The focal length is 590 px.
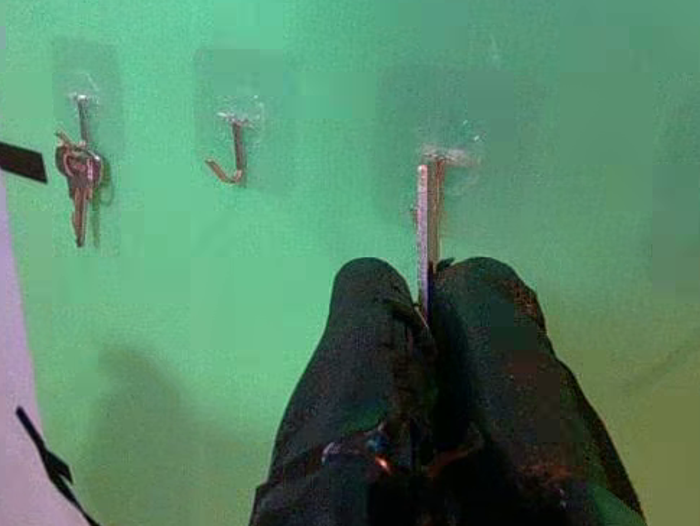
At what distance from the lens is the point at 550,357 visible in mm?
71

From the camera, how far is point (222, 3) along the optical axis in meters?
0.195

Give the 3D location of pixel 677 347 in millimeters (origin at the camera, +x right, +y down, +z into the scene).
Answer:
(84, 22, 148)

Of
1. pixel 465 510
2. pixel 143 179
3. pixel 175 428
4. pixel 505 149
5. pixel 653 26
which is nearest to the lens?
pixel 465 510

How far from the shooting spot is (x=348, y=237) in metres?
0.197

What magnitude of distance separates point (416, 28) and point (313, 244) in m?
0.082

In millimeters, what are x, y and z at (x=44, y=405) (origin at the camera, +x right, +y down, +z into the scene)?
(-192, 89, 380)

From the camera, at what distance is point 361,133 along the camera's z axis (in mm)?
181

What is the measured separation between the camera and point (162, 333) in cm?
27.8

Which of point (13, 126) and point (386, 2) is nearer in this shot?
point (386, 2)

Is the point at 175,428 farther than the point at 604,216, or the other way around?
the point at 175,428

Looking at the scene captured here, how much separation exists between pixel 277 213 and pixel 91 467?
25.0 centimetres

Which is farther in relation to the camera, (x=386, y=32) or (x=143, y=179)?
(x=143, y=179)

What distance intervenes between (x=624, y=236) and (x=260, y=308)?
13.9 cm

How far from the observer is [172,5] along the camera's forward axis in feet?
0.680

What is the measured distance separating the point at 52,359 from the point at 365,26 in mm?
285

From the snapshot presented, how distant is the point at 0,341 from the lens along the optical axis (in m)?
0.386

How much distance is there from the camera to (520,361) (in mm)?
68

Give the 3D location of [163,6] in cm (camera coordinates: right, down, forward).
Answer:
(-6.8, -9.3, 21.0)

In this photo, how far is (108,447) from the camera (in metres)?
0.348

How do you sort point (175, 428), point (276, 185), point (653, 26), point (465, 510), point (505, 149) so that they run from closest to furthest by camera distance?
point (465, 510) → point (653, 26) → point (505, 149) → point (276, 185) → point (175, 428)

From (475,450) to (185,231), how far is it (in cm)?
19.9

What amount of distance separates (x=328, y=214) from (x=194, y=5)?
3.46 inches
